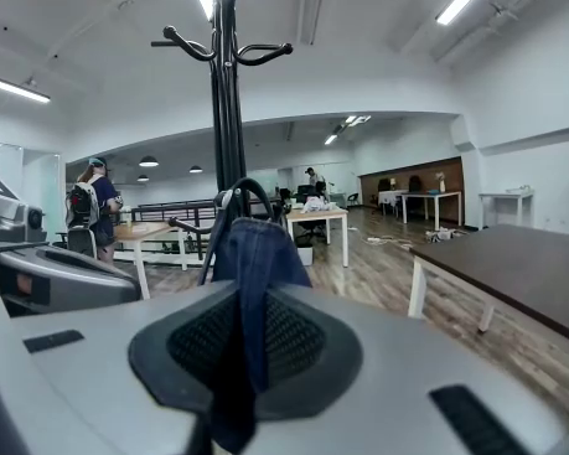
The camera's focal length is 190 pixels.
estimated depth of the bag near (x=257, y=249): 9.9 centimeters
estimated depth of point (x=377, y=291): 203.9 centimeters
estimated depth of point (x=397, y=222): 486.8 centimeters
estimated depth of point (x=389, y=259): 278.7 centimeters
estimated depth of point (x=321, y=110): 238.0 centimeters
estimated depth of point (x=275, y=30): 185.3 centimeters
